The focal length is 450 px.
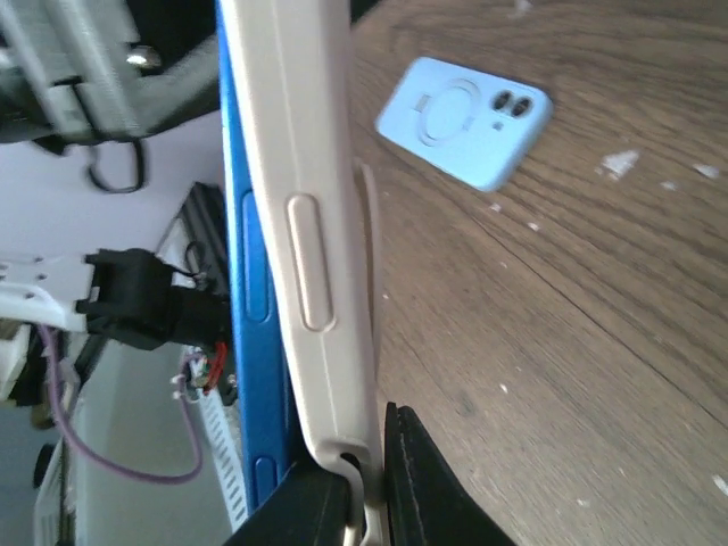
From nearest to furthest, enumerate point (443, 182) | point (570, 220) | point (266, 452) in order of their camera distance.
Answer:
point (266, 452), point (570, 220), point (443, 182)

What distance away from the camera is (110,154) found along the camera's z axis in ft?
2.126

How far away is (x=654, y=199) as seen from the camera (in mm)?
235

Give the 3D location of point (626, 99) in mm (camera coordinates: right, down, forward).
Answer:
(157, -103, 260)

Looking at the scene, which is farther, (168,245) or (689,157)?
(168,245)

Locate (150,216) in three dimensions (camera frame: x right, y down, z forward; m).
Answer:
(-0.349, -0.093, 0.731)

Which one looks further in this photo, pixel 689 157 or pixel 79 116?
pixel 689 157

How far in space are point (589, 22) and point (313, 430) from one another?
0.337 m

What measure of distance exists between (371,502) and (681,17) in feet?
1.031

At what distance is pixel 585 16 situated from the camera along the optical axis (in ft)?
0.967

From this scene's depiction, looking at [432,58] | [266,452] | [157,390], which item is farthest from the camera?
[157,390]

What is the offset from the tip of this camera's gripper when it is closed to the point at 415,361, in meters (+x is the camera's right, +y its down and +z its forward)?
(0.037, 0.029, 0.222)

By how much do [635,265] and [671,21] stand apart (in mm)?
148

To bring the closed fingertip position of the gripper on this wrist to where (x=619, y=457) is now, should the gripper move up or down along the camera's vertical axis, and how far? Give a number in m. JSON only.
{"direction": "down", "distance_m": 0.056}

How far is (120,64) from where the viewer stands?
5.21 inches

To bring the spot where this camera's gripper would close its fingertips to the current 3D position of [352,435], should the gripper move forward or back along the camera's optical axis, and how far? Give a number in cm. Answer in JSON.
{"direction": "back", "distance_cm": 3.4}

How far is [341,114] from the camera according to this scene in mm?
49

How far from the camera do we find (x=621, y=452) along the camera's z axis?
215 millimetres

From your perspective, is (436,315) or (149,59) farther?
(436,315)

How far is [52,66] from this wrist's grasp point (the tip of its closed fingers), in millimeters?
146

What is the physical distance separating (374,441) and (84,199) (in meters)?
0.750

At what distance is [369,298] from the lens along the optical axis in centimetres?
6.2

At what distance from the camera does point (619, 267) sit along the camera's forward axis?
0.238 meters

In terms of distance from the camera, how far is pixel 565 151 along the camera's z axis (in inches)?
10.98

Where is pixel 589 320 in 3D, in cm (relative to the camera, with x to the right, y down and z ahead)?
(12.5, 2.6, 24.2)

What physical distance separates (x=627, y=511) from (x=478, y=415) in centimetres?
8.8

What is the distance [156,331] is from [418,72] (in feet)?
1.144
